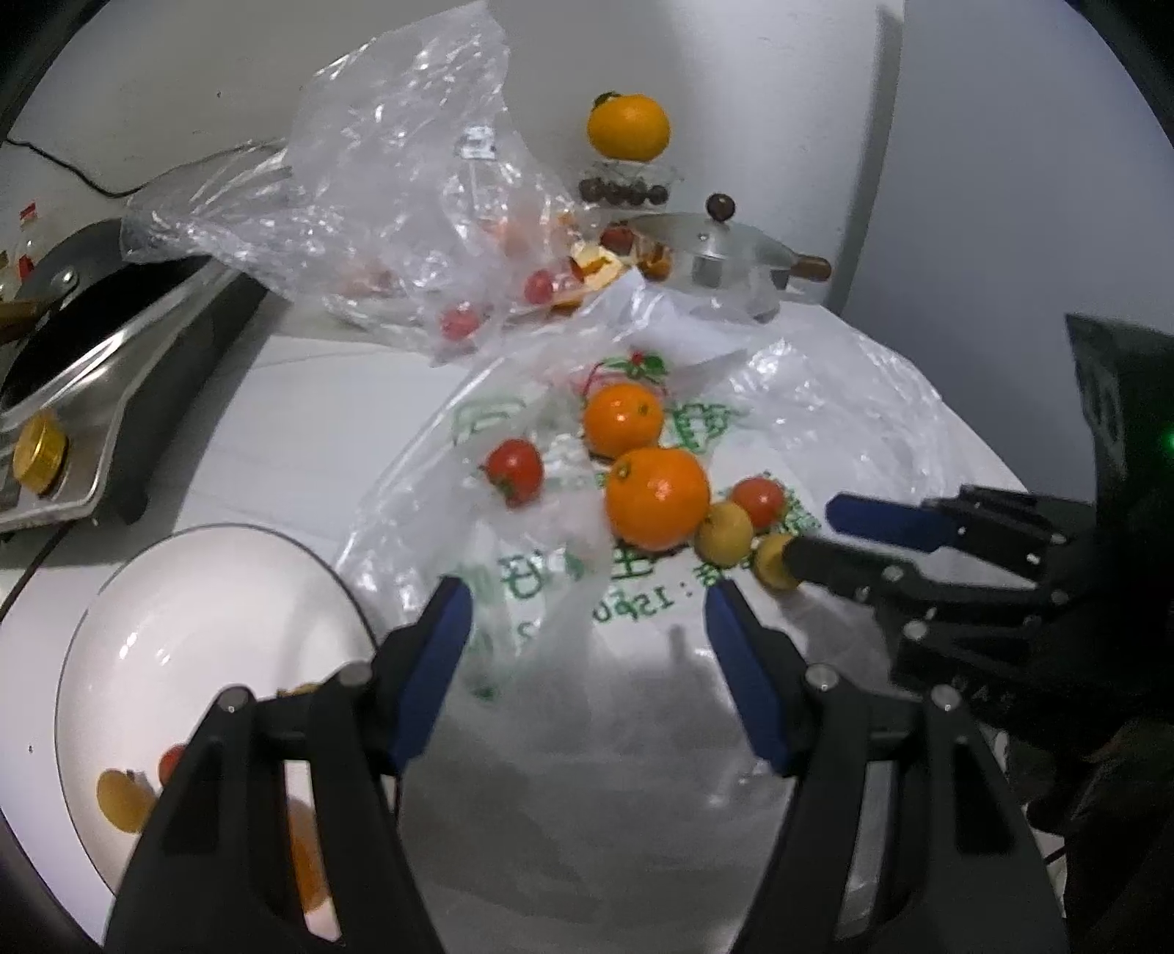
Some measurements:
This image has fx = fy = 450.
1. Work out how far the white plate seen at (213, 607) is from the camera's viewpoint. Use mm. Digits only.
137
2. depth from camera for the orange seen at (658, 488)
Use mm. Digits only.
173
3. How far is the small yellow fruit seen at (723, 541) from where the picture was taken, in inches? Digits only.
7.0
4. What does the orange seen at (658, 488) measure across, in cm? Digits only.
4.2
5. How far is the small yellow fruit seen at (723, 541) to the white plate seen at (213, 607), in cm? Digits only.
22.1
